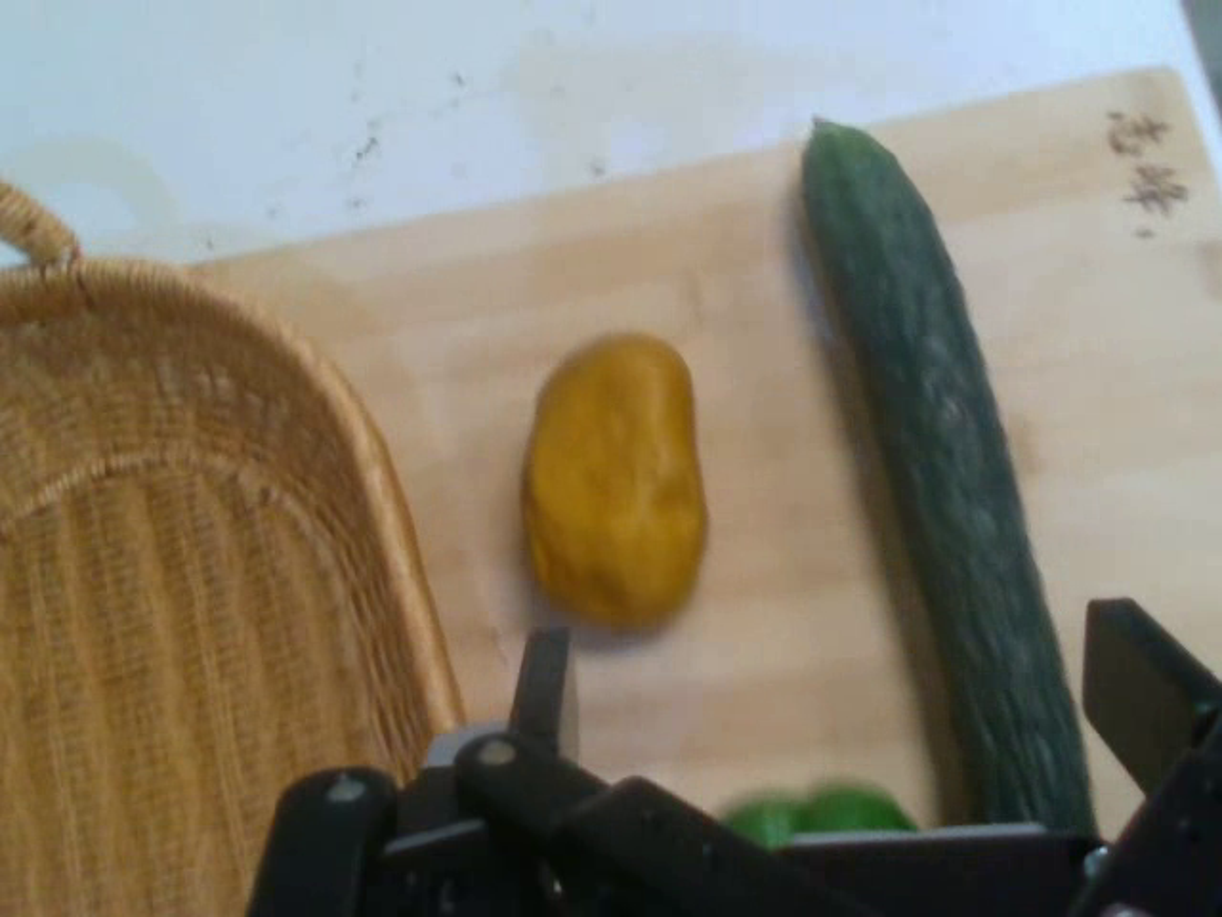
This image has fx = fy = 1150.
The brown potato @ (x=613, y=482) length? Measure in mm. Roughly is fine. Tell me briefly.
I'd put the brown potato @ (x=613, y=482) at 96 millimetres.
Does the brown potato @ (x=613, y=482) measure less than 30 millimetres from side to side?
nope
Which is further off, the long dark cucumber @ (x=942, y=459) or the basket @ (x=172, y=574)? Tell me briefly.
Probably the basket.
